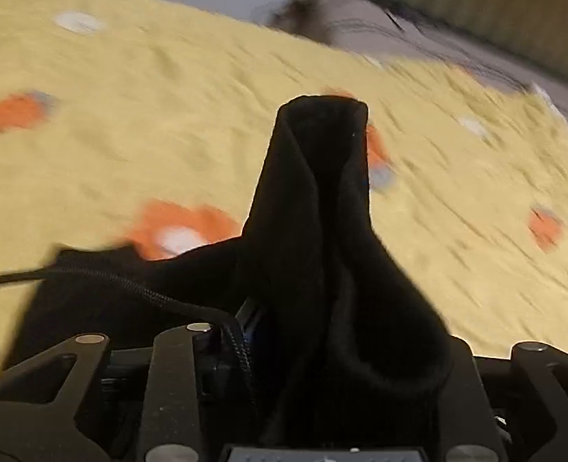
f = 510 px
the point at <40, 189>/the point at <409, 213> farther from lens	The point at <409, 213>.
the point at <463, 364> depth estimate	3.2 in.
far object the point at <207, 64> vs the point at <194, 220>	The point at <207, 64>.
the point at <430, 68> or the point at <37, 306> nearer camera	The point at <37, 306>.
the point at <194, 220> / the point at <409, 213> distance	8.2 in.
